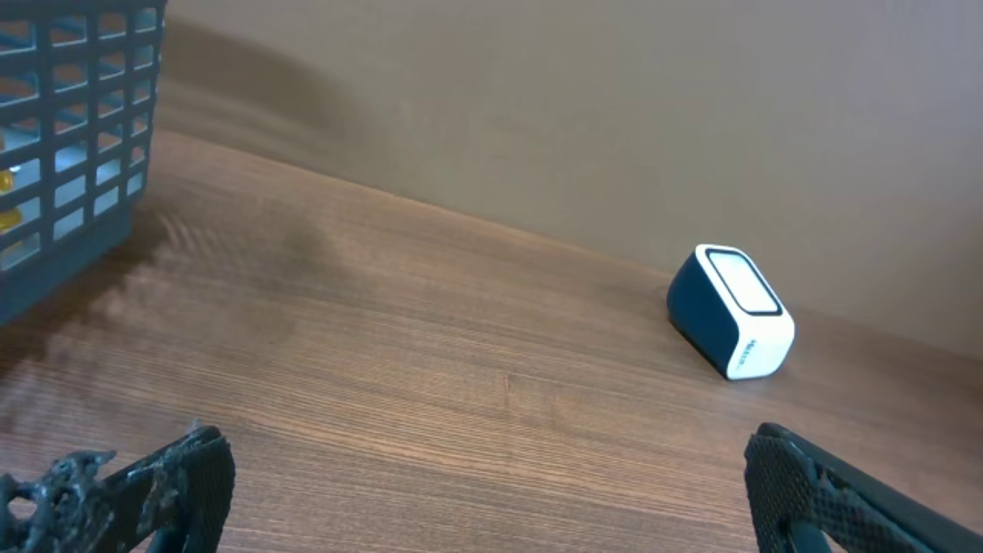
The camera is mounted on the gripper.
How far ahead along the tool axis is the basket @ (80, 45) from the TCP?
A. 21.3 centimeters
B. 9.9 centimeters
A
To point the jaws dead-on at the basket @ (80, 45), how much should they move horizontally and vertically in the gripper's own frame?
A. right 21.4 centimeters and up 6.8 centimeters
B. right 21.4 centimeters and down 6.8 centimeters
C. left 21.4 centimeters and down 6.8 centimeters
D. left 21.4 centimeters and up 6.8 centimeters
D
